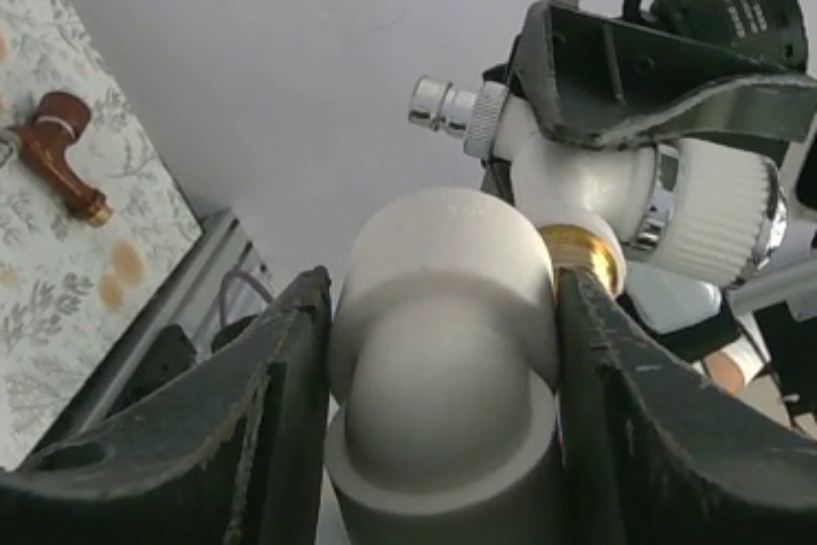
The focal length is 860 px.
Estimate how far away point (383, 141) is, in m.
0.88
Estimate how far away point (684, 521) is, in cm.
6.1
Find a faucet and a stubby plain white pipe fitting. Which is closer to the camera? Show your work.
Faucet: pixel (58, 124), depth ≈ 63.2 cm
Stubby plain white pipe fitting: pixel (442, 462), depth ≈ 11.1 cm
Comparison: 11.1 < 63.2
Closer to the camera: stubby plain white pipe fitting
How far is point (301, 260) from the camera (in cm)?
93.3
